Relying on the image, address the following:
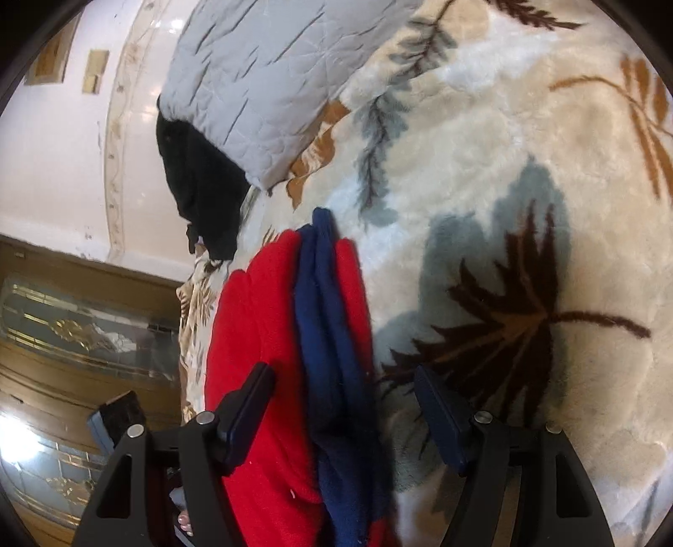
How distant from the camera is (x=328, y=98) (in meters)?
0.211

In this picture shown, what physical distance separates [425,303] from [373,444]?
0.074 meters

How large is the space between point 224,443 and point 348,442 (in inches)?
2.36

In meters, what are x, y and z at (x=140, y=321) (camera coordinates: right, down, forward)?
(-1.042, 0.132, 1.041)

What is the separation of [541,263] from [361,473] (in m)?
0.116

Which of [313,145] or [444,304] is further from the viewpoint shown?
[313,145]

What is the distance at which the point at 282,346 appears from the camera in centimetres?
12.5

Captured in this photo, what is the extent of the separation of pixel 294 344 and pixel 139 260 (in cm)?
148.3

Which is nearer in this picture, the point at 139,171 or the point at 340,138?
the point at 340,138

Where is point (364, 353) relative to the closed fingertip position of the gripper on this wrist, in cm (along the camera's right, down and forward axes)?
(1.1, -0.6, 0.7)

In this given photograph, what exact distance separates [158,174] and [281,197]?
81.0cm

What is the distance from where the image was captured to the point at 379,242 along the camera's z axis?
0.504 feet

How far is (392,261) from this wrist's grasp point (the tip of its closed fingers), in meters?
0.064

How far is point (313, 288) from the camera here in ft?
0.469

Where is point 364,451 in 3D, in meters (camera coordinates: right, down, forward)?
(0.011, 0.073, 0.106)

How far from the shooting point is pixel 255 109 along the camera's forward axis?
224 mm

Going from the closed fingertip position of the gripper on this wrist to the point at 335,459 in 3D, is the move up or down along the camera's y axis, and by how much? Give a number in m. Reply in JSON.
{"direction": "down", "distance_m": 0.036}

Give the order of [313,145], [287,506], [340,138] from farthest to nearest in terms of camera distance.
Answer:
1. [313,145]
2. [340,138]
3. [287,506]

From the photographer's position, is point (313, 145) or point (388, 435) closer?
point (388, 435)

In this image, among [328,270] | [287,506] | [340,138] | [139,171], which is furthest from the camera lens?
[139,171]

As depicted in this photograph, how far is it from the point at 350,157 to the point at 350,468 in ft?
0.717

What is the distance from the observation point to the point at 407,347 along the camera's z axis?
0.404ft

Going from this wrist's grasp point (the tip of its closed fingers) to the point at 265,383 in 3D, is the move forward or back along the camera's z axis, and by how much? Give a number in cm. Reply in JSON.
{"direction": "back", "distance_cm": 2.4}

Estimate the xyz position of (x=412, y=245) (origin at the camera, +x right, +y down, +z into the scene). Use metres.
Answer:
(0.038, -0.027, 0.132)

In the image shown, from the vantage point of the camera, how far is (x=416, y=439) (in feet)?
0.342

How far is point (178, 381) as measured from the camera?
1072 mm

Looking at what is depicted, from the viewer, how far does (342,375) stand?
12.2 centimetres
